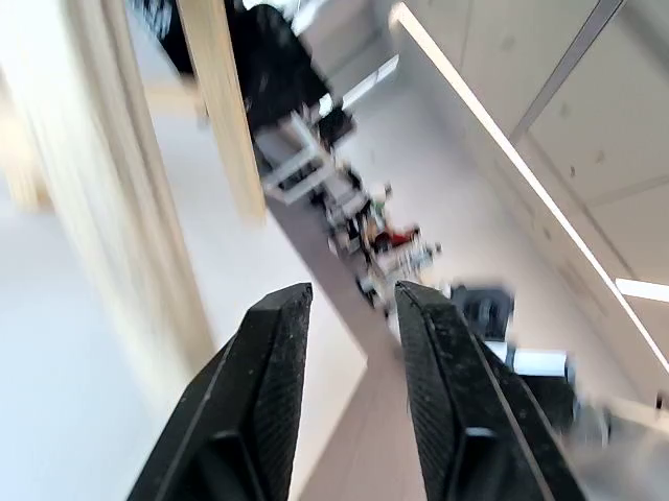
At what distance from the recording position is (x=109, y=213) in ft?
0.26

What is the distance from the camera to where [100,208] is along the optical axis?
7.8 centimetres

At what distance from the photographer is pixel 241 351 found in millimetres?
63

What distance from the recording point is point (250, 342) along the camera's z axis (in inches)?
2.55

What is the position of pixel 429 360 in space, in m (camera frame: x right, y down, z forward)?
(0.018, 0.019, 0.066)

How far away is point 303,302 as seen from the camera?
0.08 meters

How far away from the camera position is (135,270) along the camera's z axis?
8.0 cm

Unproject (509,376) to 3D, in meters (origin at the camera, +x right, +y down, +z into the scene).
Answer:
(0.032, 0.020, 0.060)

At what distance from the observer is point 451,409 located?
5.7cm

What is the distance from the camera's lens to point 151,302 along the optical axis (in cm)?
8.2

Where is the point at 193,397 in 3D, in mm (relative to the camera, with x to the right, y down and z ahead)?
(-27, 23, 57)

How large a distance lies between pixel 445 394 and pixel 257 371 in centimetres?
3.5

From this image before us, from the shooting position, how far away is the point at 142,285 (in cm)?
8.1
